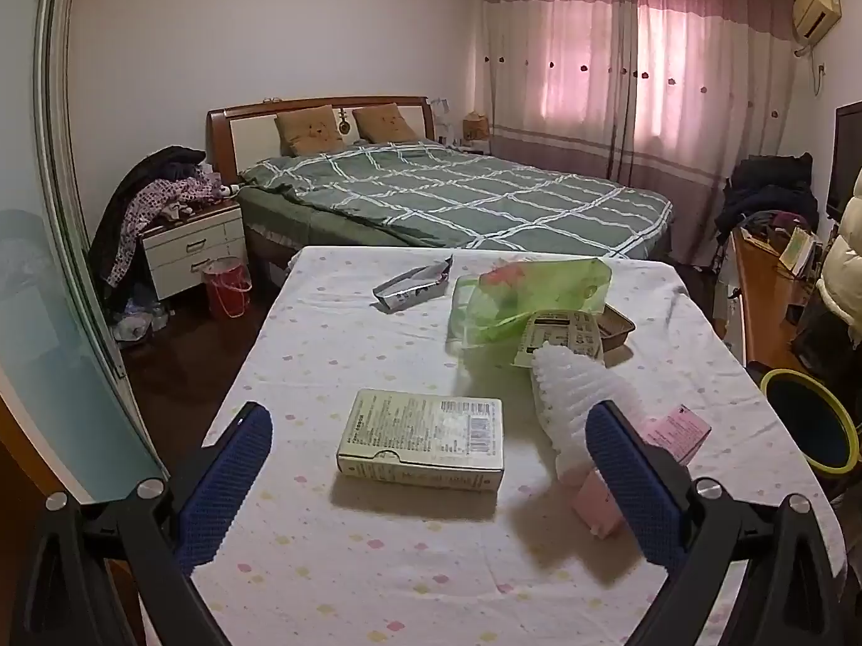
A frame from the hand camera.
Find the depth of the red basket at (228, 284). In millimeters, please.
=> 1729 millimeters
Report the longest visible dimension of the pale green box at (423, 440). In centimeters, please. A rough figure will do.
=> 12 centimeters
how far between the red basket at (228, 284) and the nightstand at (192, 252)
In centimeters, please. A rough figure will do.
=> 29 centimeters
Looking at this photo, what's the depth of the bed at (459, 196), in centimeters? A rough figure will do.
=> 173 centimeters
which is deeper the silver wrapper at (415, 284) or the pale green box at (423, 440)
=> the silver wrapper
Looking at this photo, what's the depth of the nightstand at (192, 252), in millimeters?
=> 1724 millimeters
